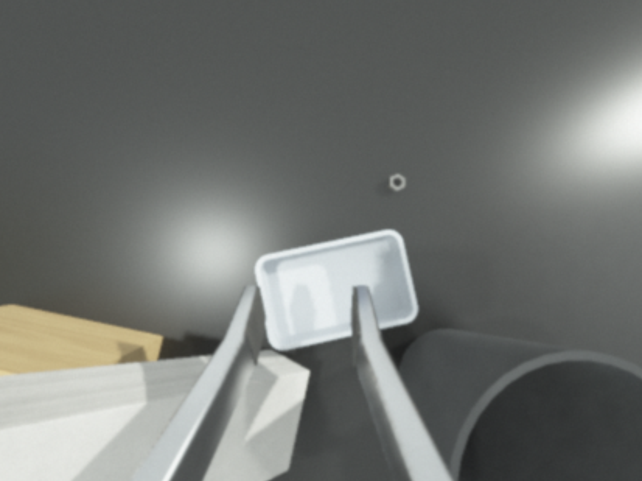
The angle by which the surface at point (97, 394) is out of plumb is 0°.
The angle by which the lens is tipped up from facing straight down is 5°.
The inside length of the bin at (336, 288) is 8 centimetres.
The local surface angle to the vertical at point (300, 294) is 90°.
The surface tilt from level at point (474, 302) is 0°.
